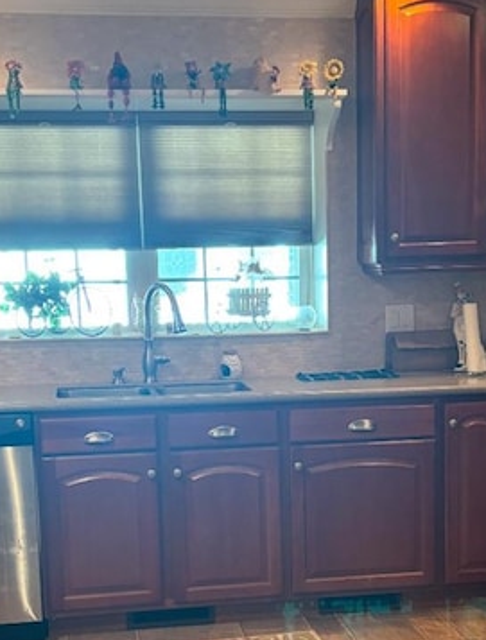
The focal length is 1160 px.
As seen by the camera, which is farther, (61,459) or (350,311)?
(350,311)

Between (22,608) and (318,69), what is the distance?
2471mm

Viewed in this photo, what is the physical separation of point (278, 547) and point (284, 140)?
170cm

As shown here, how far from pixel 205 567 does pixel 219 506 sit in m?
0.24

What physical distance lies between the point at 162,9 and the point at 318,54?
66 cm

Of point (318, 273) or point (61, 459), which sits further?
point (318, 273)

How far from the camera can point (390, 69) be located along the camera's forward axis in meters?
4.61

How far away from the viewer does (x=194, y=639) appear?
4.25 m

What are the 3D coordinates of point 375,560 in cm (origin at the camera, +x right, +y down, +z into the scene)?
(52, 95, 446)

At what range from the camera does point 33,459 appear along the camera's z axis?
166 inches

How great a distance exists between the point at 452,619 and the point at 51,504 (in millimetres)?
1606

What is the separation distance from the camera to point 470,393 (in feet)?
14.6

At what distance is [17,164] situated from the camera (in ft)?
15.6

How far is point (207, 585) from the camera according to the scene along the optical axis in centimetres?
436

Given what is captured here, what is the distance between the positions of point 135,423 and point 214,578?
26.5 inches

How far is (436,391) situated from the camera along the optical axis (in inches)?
174

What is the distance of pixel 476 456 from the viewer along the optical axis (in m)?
4.46

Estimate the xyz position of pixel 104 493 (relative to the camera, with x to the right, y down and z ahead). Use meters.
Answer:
(-0.51, 0.65, 4.27)

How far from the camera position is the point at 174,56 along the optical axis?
190 inches

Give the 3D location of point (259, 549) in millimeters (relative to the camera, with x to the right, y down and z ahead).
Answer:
(62, 885, 4389)
